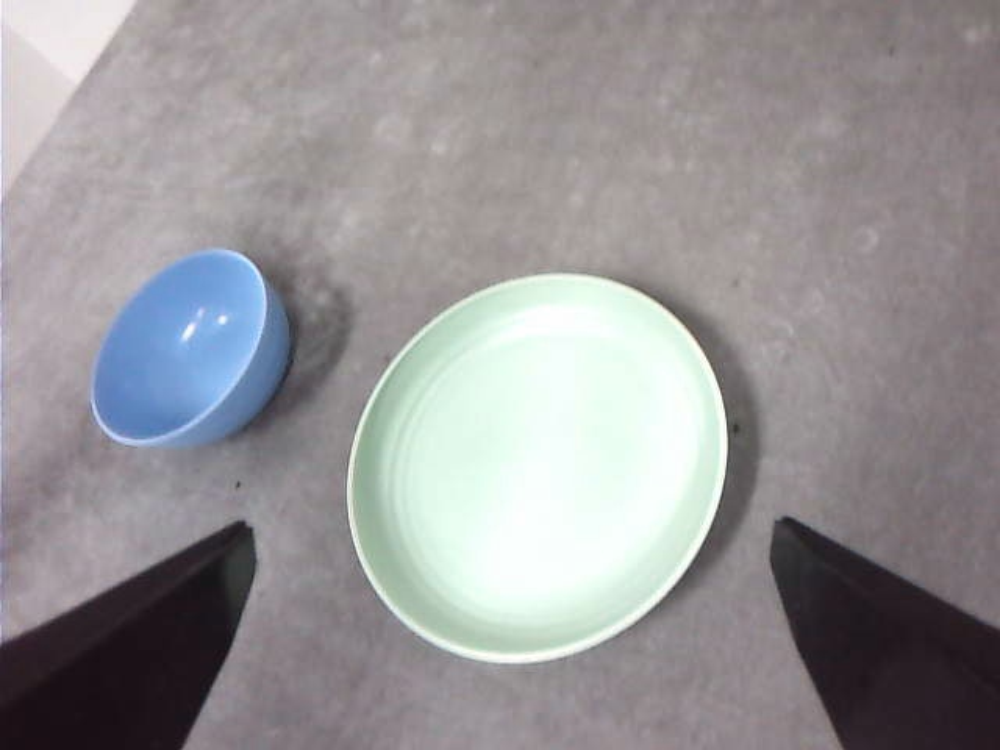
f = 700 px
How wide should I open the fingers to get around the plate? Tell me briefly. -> 19.1 cm
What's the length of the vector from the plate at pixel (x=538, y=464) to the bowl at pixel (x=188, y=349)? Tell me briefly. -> Looks like 28.0 cm.
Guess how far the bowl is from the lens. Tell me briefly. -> Roughly 49.4 cm from the viewpoint.
